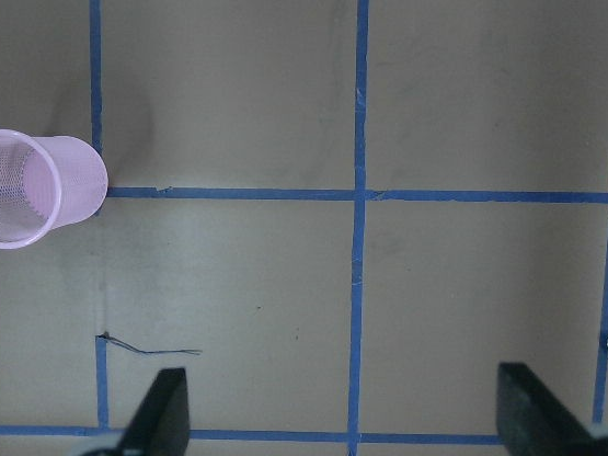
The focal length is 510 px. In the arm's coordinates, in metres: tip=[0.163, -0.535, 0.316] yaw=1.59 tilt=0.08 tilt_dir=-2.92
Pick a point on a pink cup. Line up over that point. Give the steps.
Pink cup: at (20, 186)
Spot straight below the gripper: (320, 241)
Gap right in the picture ~ -0.277 m
Gap up in the picture ~ 0.058 m
Picture right, in the arm's axes = (cos(yaw), sin(yaw)) = (cos(1.59), sin(1.59)) = (-0.019, 1.000)
Picture up, in the arm's axes = (-sin(yaw), cos(yaw)) = (-1.000, -0.019)
Move = gap right * picture right + gap up * picture up = -0.277 * (-0.019, 1.000) + 0.058 * (-1.000, -0.019) = (-0.053, -0.278) m
Target = tip + move = (0.163, -0.535) + (-0.053, -0.278) = (0.110, -0.813) m
Length of the move = sqrt((-0.053)**2 + (-0.278)**2) = 0.283 m
Already lined up (within 0.02 m)? 0.283 >= 0.02, so no
